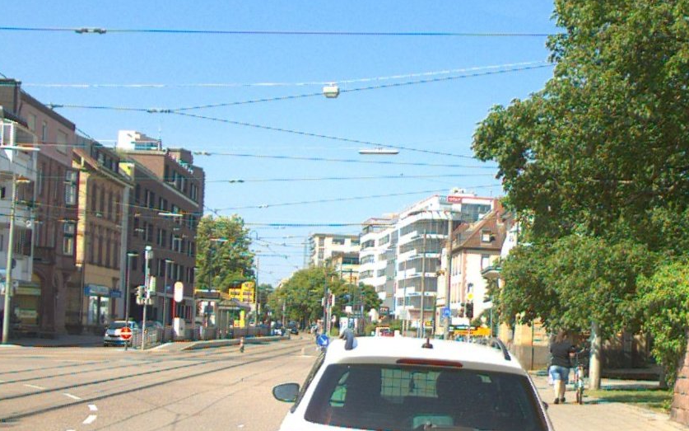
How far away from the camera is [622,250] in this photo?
3729 centimetres

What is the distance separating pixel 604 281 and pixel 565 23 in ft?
42.2

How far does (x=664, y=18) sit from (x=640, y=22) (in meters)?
1.11

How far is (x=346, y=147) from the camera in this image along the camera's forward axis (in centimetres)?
5768

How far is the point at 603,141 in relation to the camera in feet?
82.1

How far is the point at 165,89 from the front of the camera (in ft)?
138

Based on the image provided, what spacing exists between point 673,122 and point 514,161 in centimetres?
361

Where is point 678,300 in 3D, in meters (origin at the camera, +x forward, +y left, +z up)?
(20.86, -5.32, -1.28)

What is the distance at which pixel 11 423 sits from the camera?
19.9 m

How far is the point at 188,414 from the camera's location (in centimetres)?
2258

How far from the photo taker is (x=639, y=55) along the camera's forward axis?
23.7 meters

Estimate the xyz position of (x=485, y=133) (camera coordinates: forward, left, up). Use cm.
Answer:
(2709, -288, 157)

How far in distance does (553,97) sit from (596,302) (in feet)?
46.4

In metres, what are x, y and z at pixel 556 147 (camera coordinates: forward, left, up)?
(25.68, -4.12, 1.27)

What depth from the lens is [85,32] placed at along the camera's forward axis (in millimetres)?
20451

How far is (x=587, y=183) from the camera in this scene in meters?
28.1
